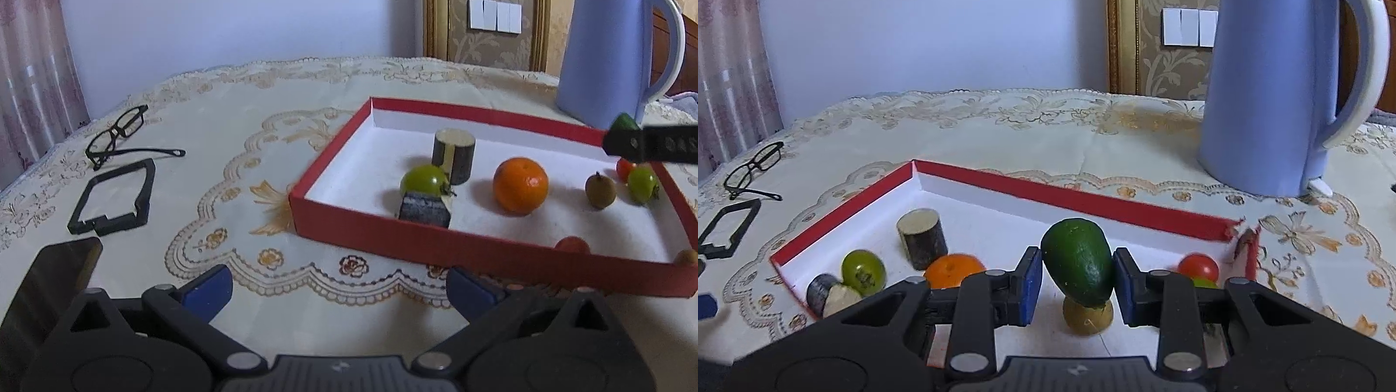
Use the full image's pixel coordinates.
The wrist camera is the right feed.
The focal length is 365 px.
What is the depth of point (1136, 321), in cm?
9.5
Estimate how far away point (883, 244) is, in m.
0.277
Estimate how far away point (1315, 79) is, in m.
0.262
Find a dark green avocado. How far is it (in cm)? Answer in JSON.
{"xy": [1079, 260], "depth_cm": 12.9}
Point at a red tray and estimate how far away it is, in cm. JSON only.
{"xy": [1080, 202], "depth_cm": 27.9}
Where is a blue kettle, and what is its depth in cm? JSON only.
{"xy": [1284, 69], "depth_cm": 26.9}
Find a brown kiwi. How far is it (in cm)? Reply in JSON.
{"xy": [1088, 319], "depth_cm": 18.8}
